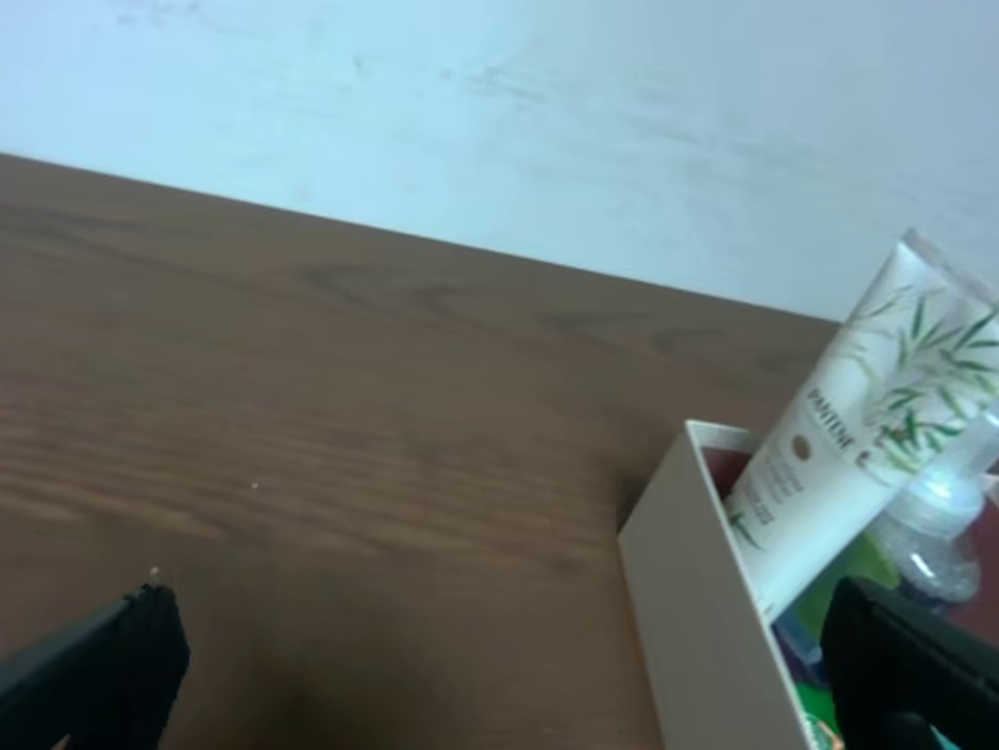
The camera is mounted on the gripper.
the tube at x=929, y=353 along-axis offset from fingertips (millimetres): 143
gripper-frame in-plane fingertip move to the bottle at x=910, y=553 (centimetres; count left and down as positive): (-17.5, 11.5)
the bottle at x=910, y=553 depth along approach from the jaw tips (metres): 0.147
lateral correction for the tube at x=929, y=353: right
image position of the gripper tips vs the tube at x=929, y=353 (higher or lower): lower
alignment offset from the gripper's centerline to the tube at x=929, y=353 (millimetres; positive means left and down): (-154, 23)
